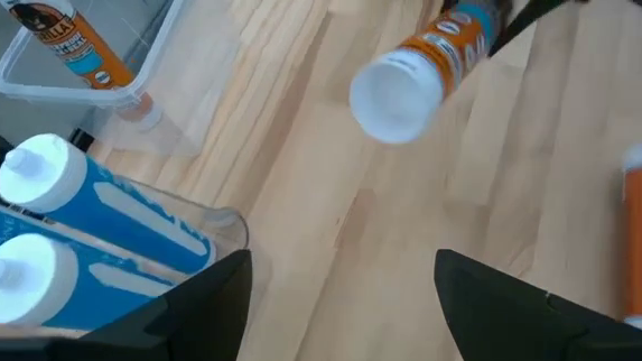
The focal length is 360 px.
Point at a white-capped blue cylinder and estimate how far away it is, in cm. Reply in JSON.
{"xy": [53, 181], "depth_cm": 21.0}
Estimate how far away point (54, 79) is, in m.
0.425
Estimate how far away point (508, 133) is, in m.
0.409
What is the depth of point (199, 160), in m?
0.469
